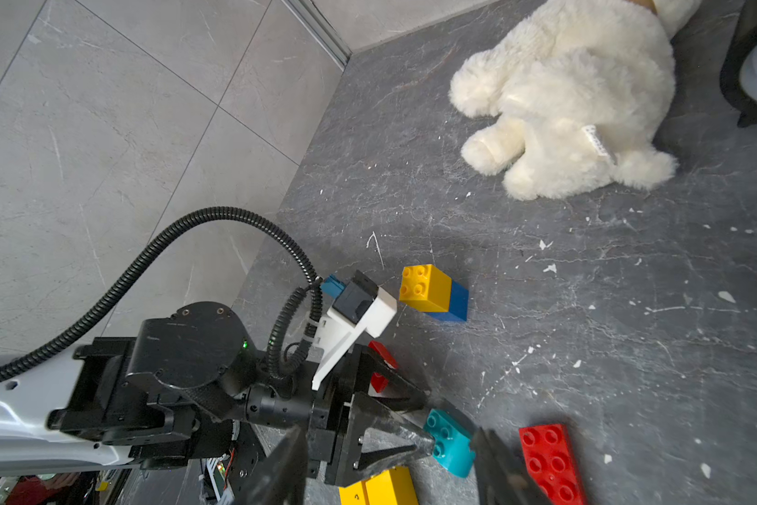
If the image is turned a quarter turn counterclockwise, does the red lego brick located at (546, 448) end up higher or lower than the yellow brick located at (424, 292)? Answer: Higher
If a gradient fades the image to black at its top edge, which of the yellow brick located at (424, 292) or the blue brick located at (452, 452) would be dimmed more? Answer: The yellow brick
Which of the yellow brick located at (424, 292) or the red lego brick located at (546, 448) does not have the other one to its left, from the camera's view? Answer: The yellow brick
